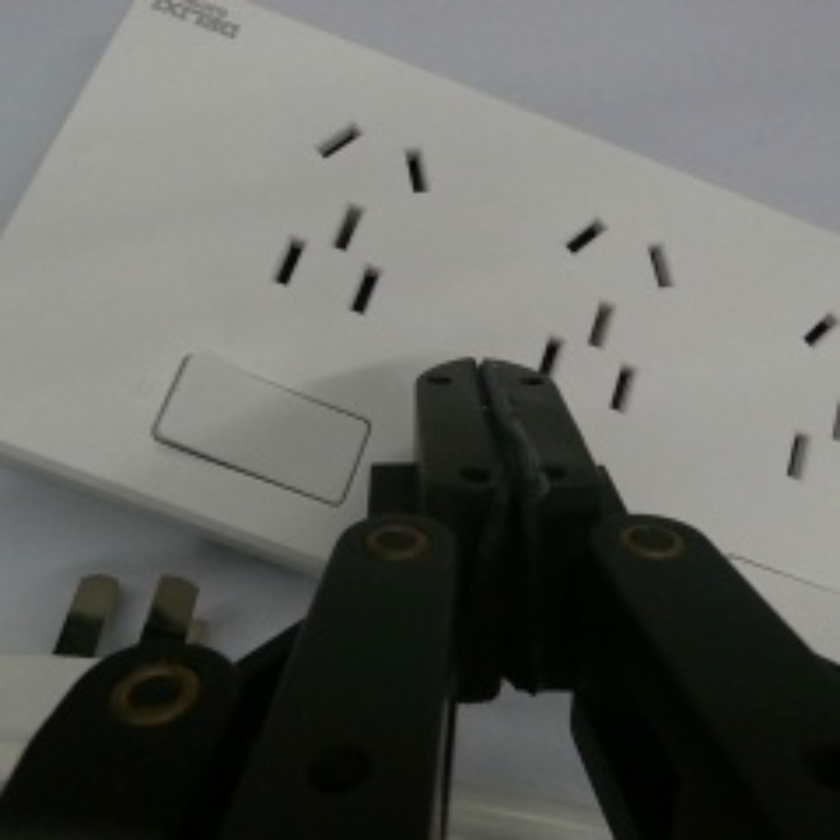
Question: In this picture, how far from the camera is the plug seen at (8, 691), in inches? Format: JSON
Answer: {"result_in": 4}

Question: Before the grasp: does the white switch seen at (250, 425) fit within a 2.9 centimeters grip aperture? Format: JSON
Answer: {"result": true}

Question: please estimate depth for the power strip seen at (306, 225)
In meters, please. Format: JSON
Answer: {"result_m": 0.12}

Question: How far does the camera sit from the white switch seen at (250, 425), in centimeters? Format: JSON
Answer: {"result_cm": 11}

